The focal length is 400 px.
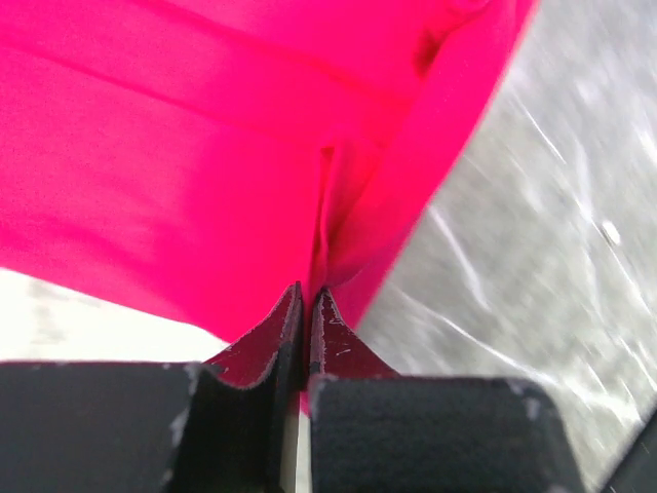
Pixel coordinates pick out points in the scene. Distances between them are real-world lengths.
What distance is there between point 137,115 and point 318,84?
9.7 cm

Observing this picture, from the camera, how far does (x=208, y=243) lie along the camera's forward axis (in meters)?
0.21

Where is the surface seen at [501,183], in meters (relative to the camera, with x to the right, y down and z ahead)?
(0.095, -0.036, 0.217)

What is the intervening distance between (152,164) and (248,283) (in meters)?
0.08

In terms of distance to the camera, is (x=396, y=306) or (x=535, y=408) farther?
(x=396, y=306)

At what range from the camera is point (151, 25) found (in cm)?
20.8

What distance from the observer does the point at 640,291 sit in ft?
0.71

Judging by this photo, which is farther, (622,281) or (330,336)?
(622,281)

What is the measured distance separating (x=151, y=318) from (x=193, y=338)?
24mm

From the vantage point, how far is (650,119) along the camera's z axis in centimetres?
22.3

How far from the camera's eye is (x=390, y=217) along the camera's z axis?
0.20 meters

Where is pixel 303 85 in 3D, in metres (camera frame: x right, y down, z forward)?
(-0.012, -0.085, 0.209)

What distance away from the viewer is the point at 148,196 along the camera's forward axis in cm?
20.7

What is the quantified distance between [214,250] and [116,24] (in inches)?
5.06

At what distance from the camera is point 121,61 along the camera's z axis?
209mm

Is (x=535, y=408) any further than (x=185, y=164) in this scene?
No

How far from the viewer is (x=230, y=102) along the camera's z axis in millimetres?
210
